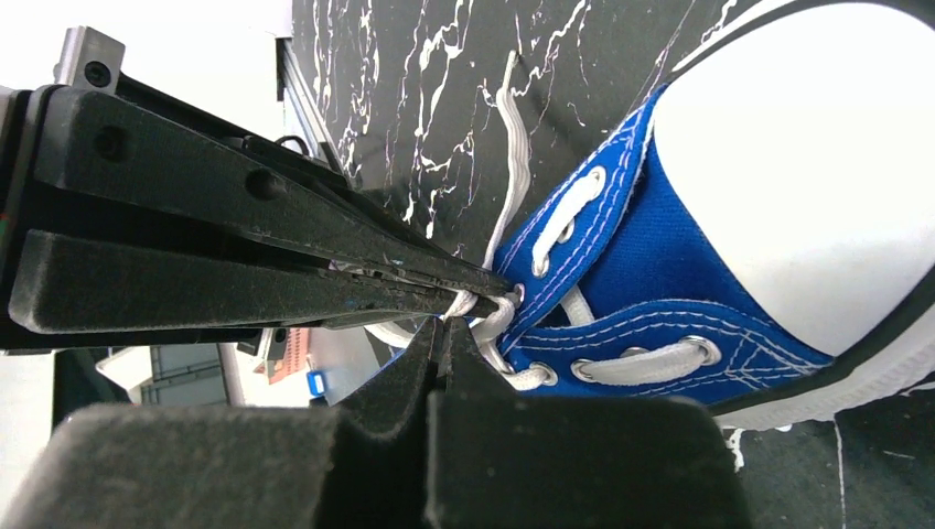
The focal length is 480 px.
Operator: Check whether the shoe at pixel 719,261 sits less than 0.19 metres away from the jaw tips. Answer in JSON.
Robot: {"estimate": true}
